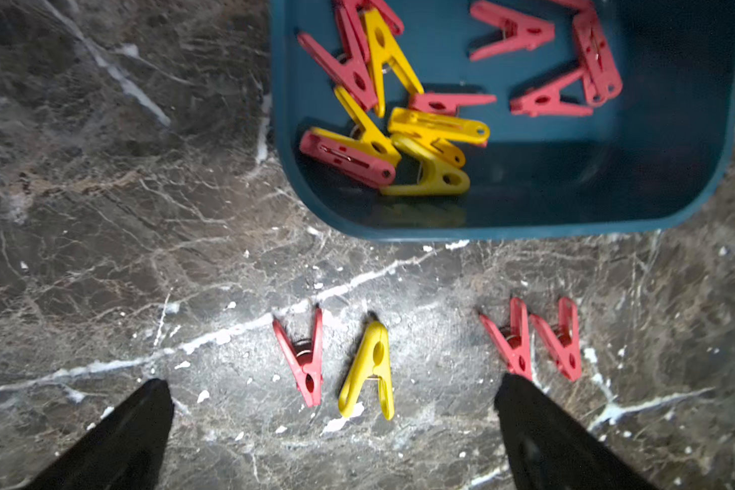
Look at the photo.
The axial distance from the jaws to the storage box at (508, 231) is 8 cm.
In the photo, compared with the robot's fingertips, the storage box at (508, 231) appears higher.
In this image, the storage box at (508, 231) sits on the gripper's right.
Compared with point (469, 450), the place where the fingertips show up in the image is higher.
